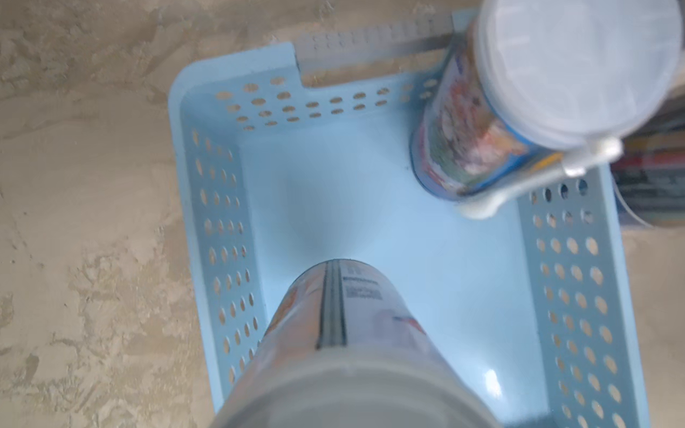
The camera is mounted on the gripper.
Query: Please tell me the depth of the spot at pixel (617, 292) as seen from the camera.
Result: roughly 174 mm
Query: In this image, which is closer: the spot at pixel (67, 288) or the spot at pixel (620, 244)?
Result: the spot at pixel (620, 244)
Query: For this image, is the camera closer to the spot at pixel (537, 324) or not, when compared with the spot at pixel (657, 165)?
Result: no
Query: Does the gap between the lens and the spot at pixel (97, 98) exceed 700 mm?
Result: no
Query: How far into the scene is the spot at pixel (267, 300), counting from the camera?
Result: roughly 254 mm
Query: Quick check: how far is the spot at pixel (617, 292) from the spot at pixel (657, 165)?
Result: roughly 60 mm
